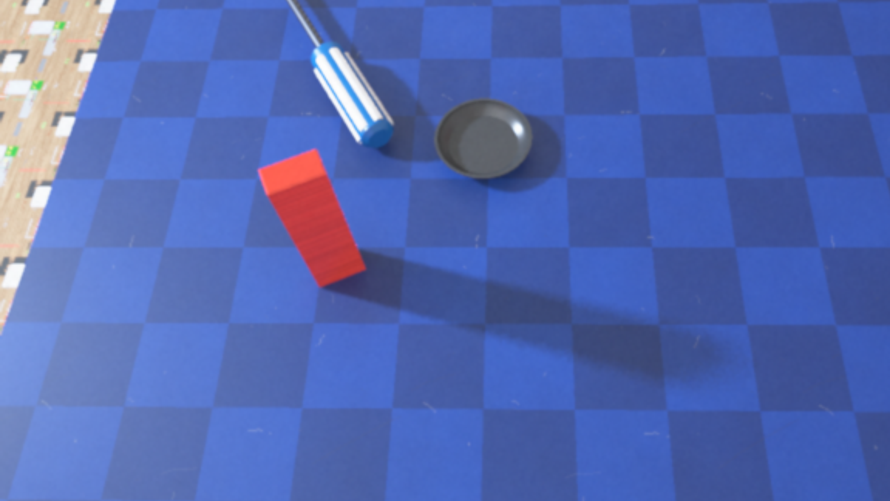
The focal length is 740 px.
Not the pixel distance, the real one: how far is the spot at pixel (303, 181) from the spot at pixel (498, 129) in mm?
151
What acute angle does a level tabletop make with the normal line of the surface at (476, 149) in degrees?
90
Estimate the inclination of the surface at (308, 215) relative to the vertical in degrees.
0
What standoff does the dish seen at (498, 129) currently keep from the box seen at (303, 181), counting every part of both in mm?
66
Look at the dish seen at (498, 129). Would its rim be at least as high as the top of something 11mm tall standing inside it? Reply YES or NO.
NO
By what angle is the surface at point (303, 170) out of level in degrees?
1
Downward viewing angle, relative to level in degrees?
62
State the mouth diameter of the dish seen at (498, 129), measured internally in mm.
52
